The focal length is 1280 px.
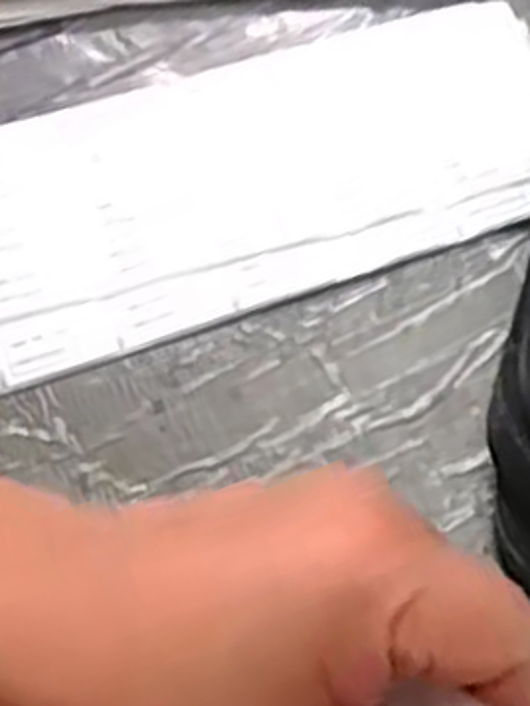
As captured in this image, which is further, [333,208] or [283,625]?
[333,208]

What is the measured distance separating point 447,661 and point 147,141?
27.5cm

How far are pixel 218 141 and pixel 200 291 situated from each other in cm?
6.1

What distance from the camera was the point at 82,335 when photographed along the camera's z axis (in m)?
0.456

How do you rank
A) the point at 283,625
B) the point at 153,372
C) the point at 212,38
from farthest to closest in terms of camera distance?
the point at 212,38
the point at 153,372
the point at 283,625

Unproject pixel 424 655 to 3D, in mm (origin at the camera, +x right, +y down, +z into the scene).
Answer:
(31, 59, 255)

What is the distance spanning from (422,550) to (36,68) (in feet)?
1.017

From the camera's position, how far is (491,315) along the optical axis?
1.479 feet

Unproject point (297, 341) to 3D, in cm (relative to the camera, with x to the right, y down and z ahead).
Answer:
(1.2, -0.4, 45.3)

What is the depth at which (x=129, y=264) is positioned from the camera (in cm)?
46.5

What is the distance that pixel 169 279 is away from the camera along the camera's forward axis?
0.462 m

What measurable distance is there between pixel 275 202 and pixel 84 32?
0.361 feet

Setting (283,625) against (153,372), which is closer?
(283,625)

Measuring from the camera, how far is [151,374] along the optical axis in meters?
0.454

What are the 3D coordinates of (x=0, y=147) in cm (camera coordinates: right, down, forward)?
(-9.9, -7.8, 48.4)

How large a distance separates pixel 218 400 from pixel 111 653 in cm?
19.5

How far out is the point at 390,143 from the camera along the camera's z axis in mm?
474

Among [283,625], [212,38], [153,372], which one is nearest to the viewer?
[283,625]

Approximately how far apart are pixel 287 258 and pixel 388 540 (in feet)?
0.731

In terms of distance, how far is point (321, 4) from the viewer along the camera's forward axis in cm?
50.0

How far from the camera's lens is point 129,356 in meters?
0.454

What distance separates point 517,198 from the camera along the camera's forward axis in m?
0.460

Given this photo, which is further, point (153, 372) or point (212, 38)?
point (212, 38)
